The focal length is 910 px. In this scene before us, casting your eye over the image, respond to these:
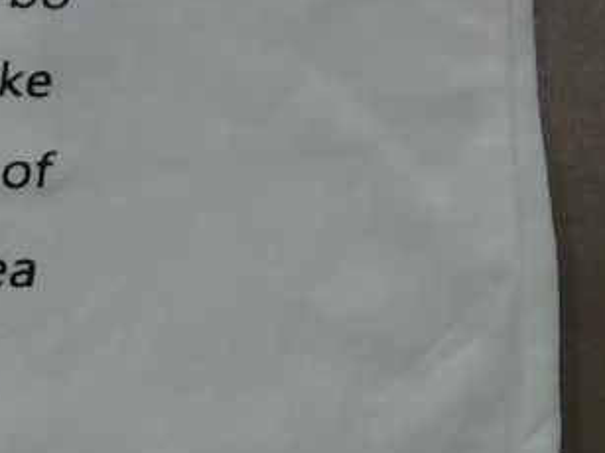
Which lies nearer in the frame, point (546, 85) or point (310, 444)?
point (310, 444)

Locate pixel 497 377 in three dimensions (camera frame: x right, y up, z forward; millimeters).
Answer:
(37, -29, 169)

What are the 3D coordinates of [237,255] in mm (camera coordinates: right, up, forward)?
(-13, -6, 189)

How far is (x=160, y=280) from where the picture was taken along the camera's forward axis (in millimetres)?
189

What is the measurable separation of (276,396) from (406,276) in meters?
0.035

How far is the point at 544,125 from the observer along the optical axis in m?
0.190

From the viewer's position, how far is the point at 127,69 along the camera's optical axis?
0.210m

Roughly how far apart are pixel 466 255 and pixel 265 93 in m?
0.058

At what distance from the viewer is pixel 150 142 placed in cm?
20.2

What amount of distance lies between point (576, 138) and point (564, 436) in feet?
0.204

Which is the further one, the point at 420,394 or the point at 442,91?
the point at 442,91

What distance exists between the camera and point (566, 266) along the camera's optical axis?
0.582 ft

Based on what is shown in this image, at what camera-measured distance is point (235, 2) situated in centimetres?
21.2

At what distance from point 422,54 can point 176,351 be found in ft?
0.269

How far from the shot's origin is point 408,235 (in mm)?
184

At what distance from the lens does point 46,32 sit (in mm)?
217

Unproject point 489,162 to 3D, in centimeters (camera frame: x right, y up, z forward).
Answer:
(3.8, 1.3, 18.6)

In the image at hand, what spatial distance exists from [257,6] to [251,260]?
0.198 feet

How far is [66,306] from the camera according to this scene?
190 mm

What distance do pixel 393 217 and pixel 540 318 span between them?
0.119 ft

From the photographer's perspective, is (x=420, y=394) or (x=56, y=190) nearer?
(x=420, y=394)
